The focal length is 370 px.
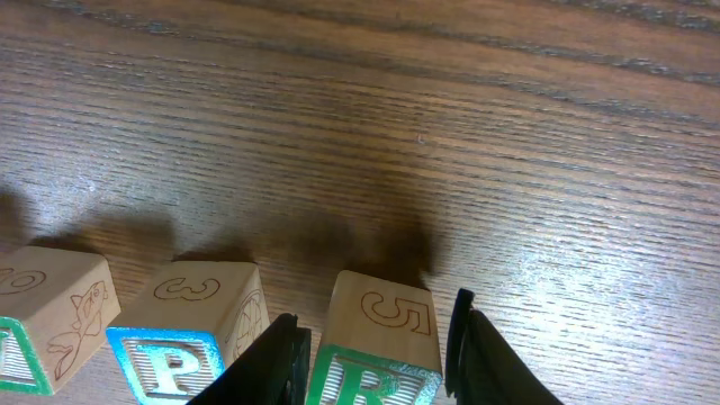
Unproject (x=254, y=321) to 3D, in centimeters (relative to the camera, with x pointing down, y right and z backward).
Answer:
(3.7, -3.1, -11.2)

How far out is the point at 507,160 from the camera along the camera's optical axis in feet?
0.307

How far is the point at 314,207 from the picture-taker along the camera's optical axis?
10.5cm

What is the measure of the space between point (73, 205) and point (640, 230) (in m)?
0.167

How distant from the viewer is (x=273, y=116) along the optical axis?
9.6cm

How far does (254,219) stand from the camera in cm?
10.9

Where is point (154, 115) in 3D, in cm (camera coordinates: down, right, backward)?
(-2.3, -5.5, -9.9)

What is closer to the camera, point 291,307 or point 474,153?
point 474,153

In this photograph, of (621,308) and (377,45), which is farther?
(621,308)

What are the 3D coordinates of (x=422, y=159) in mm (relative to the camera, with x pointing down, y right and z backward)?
(-11, 17, -96)

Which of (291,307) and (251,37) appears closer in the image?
(251,37)

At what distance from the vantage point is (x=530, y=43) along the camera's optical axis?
8.2 cm

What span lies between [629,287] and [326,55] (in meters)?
0.106

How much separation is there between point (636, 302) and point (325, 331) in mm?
92

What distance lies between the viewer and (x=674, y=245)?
98 mm

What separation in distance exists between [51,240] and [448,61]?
13.7 cm

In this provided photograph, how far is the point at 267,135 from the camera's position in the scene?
0.322 feet

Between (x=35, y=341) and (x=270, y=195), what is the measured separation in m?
0.074

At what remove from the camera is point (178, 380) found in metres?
0.097

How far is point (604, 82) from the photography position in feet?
0.275
